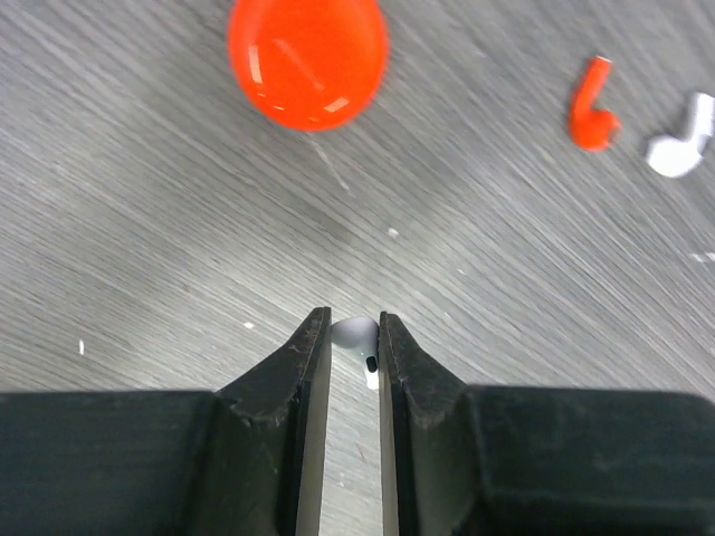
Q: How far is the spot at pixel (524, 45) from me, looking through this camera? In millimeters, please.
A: Close to 155 millimeters.
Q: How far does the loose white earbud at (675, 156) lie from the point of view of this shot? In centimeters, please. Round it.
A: 17 centimeters or so.
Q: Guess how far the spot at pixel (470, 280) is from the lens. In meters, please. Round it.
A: 0.19 meters or so.
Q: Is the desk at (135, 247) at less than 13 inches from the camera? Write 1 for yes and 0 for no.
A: 1
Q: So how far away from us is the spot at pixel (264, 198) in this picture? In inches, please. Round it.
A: Looks like 6 inches.
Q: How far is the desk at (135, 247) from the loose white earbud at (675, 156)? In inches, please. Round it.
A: 8 inches or so.
